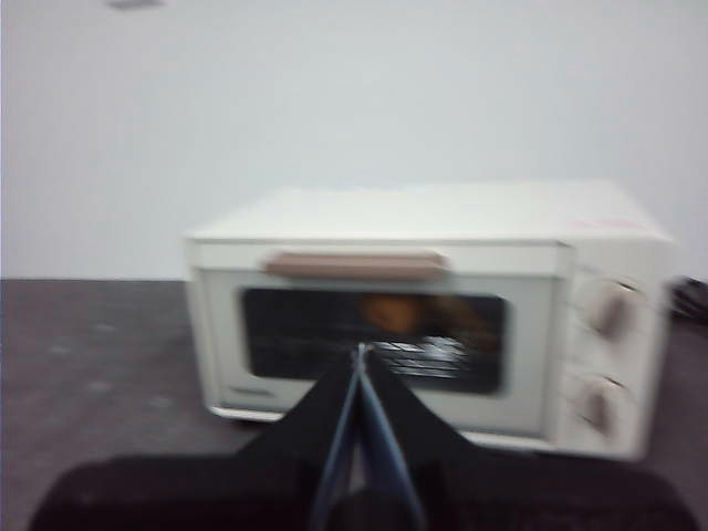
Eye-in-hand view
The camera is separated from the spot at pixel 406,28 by 0.698m.
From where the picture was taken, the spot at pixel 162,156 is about 0.831m away.
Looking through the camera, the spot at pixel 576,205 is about 0.417m away.
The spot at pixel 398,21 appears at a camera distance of 0.697m.
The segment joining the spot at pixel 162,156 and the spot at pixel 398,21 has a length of 0.436m.
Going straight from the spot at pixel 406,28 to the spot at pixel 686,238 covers 0.507m.
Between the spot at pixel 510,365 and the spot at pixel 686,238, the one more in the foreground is the spot at pixel 510,365.
